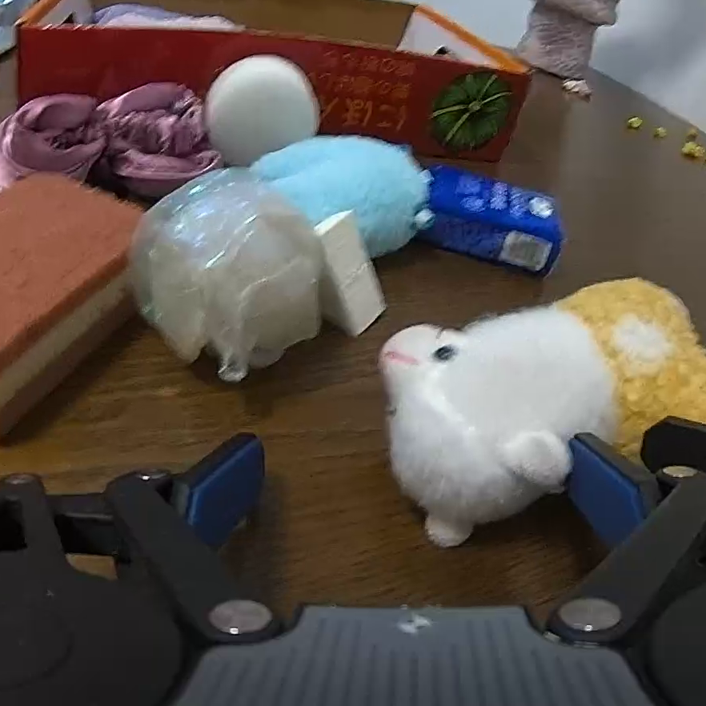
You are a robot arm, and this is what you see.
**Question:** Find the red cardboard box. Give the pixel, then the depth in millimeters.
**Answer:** 339,90, 353 mm

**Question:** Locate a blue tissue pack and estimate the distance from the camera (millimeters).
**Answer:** 495,218, 289 mm

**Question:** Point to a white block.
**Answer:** 353,274

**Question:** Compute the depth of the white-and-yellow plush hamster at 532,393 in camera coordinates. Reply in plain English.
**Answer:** It's roughly 157 mm from the lens.

